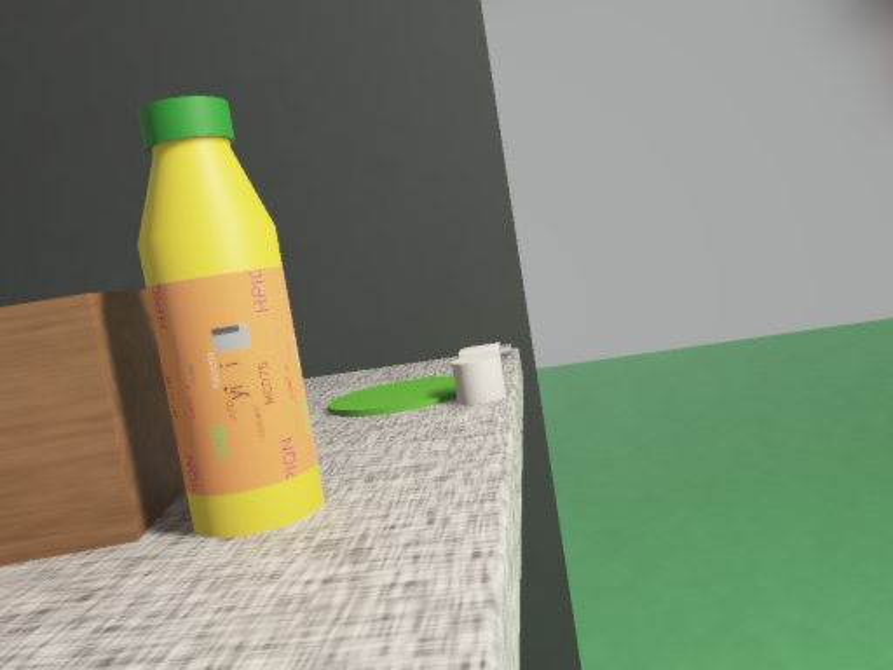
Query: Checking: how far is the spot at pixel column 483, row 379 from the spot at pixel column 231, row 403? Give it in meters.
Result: 0.188 m
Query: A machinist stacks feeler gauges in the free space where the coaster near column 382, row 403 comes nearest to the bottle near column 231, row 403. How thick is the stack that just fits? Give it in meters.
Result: 0.136 m
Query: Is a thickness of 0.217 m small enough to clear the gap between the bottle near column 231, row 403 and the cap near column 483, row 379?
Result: No
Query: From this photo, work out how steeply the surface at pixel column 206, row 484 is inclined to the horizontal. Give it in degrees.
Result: 90 degrees
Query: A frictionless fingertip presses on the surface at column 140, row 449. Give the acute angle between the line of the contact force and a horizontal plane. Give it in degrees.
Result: 0 degrees
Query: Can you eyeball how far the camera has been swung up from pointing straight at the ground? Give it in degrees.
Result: 85 degrees
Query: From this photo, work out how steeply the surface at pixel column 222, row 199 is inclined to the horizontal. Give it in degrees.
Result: 70 degrees
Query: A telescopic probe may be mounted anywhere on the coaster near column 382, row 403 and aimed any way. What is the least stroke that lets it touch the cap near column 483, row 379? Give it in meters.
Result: 0.008 m
